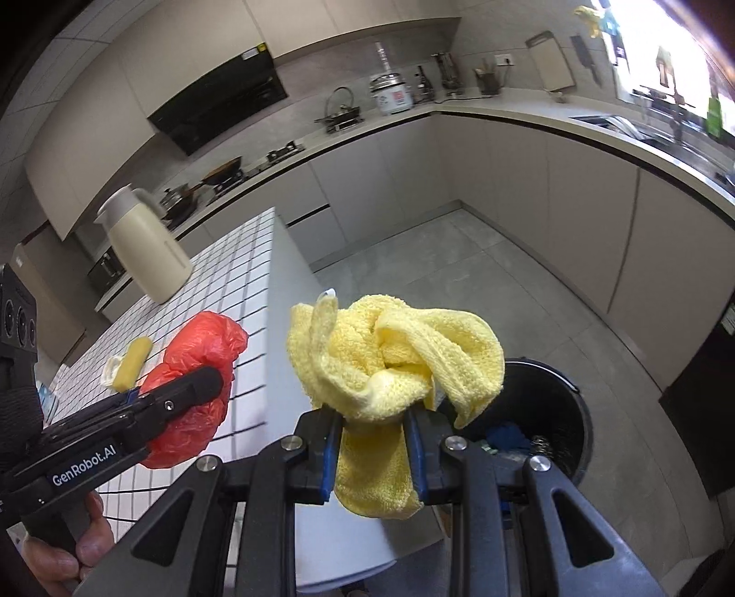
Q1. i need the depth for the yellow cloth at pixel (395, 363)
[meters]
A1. 0.103 m

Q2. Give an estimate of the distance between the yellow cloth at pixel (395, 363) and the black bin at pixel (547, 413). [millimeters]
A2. 403 mm

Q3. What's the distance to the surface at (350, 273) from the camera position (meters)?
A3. 1.828 m

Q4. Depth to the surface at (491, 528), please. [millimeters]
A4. 45 mm

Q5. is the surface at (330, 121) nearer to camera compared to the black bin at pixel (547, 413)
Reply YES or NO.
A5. NO

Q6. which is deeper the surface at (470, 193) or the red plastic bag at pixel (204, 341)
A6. the surface at (470, 193)

